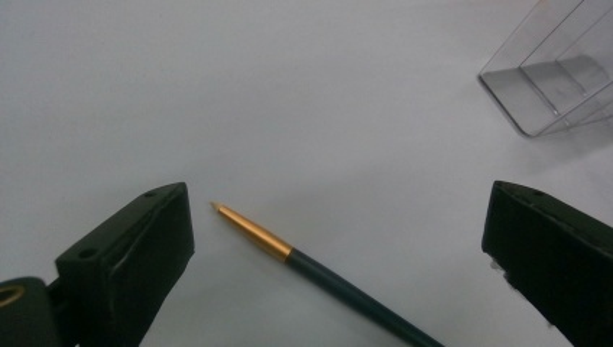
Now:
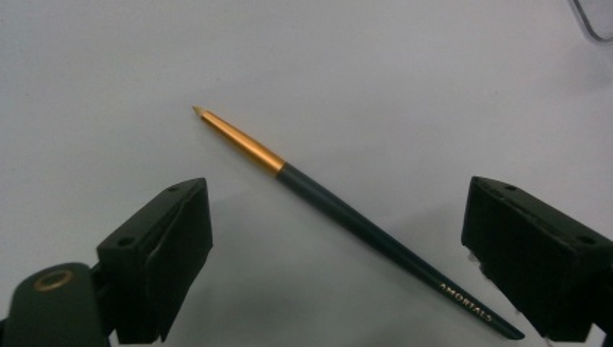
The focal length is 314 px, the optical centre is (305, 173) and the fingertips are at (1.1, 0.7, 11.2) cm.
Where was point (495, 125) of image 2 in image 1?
[465, 206]
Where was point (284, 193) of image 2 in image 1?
[292, 276]
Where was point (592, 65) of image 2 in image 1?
[529, 156]
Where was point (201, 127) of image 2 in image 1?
[218, 220]
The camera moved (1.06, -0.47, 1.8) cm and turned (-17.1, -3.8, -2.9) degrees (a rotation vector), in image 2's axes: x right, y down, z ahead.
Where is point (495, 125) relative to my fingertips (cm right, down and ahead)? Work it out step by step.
Same point in image 1: (465, 206)
Lens distortion: small
Without the rotation = (465, 206) rotated by (17.1, 3.8, 2.9) degrees = (494, 120)
Shift in y = 120 - 125 = -5 px, too small to triangulate
Estimated depth ≈ 13.7 cm
Right of the camera = (x - centre x) × depth / focal length = (495 - 305) × 13.7 / 314 = 8.3 cm
Down from the camera = (y - centre y) × depth / focal length = (125 - 173) × 13.7 / 314 = -2.1 cm
From the fingertips = (right, down, depth) - fingertips = (8.3, -2.1, 13.7) - (1.1, 0.7, 11.2) = (7.2, -2.8, 2.5) cm
Would closing now pinch that exact spot? no
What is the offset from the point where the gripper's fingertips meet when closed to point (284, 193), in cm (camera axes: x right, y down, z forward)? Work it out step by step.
Same point in image 1: (292, 276)
Lens distortion: small
Without the rotation = (292, 276) rotated by (17.1, 3.8, 2.9) degrees = (310, 179)
Shift in x = 310 - 284 = 26 px
Pixels from centre = 310 - 305 = 5 px
Depth = (focal length × move right - pixels from centre × move ahead) / shift = (314 × 1.06 - 5 × 1.8) / 26 = (332.84 - 9) / 26 = 323.84 / 26 = 12.5 cm
Right of the camera = (x - centre x) × depth / focal length = (284 - 305) × 12.5 / 314 = -0.8 cm
Down from the camera = (y - centre y) × depth / focal length = (193 - 173) × 12.5 / 314 = 0.8 cm
From the fingertips = (right, down, depth) - fingertips = (-0.8, 0.8, 12.5) - (1.1, 0.7, 11.2) = (-1.9, 0.1, 1.3) cm
Would closing now pinch that exact spot? maybe
